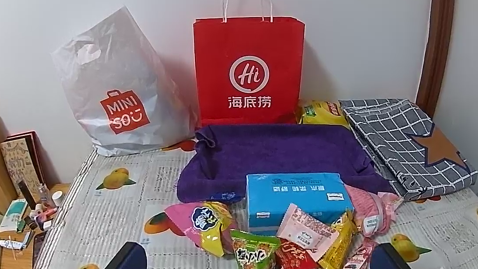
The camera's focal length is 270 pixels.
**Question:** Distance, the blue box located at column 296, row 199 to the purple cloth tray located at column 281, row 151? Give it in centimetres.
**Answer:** 21.6 cm.

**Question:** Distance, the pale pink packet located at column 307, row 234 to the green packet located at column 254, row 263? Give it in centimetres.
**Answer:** 8.5 cm.

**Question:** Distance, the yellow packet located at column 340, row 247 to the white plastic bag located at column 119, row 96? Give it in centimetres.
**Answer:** 48.4 cm.

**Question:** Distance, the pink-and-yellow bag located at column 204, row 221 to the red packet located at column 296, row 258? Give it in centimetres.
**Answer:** 13.1 cm.

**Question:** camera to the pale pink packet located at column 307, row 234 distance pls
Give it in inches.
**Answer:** 13.7 in.

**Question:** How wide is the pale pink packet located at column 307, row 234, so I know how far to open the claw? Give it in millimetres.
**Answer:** 42 mm.

